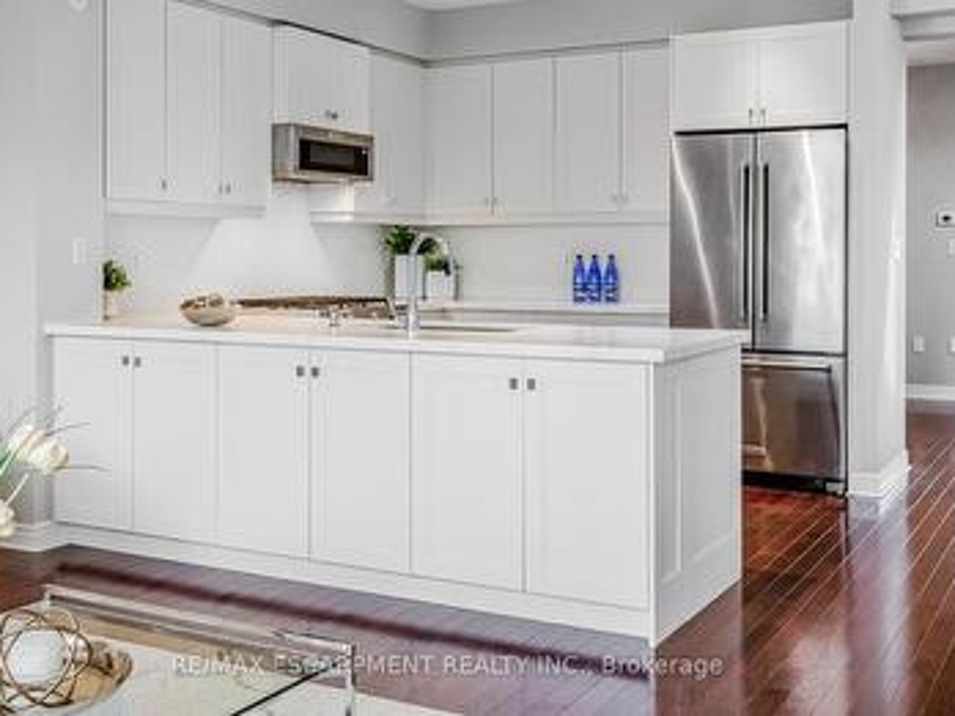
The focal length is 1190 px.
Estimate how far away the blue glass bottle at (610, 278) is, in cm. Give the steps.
Endpoints: (611, 253), (610, 303)
True size ≈ 29.9 cm
Apparent size = √((611 − 610)² + (303 − 253)²) = 50 px
Depth = focal length × true size ÷ apparent size = 1190 × 29.9 ÷ 50 = 711.6 cm
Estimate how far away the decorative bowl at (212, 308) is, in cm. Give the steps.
Endpoints: (180, 310), (237, 310)
True size ≈ 22.4 cm
Apparent size = 237 − 180 = 57 px
Depth = focal length × true size ÷ apparent size = 1190 × 22.4 ÷ 57 = 467.6 cm
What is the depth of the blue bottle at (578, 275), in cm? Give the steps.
Endpoints: (579, 252), (579, 303)
True size ≈ 30.3 cm
Apparent size = 303 − 252 = 51 px
Depth = focal length × true size ÷ apparent size = 1190 × 30.3 ÷ 51 = 707.0 cm
